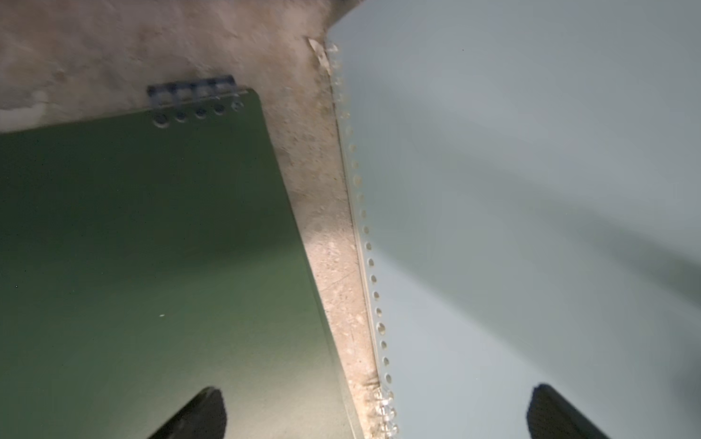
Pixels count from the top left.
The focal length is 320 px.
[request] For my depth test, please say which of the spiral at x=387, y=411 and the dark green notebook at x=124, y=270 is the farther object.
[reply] spiral
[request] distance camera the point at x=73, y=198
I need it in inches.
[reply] 6.5
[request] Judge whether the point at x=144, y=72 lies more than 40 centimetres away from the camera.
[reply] No
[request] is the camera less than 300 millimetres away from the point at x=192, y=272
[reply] Yes
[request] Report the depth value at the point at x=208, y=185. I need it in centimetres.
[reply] 18.3
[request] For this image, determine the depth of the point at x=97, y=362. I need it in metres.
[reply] 0.166
